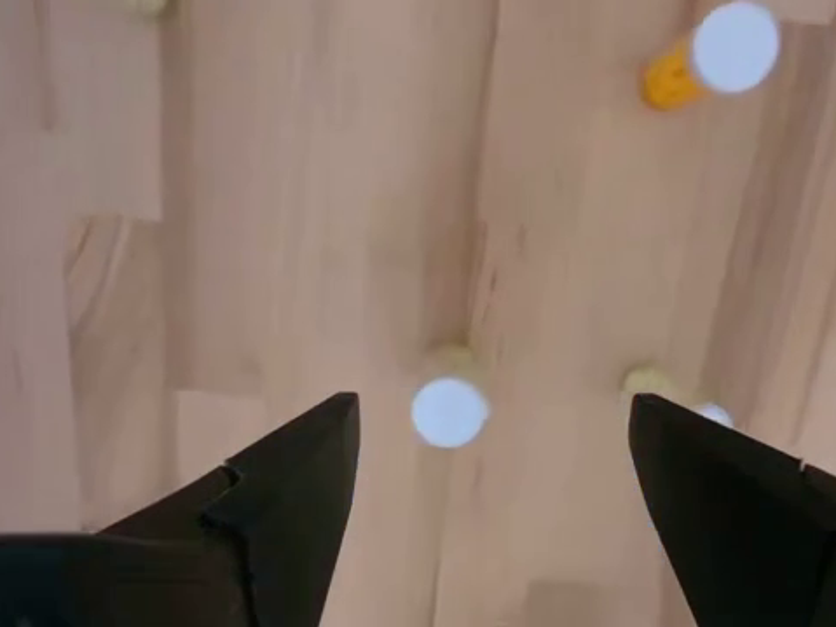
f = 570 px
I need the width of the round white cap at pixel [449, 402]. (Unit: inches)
Roughly 1.0 inches.

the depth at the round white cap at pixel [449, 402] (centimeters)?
Roughly 19.4 centimeters.

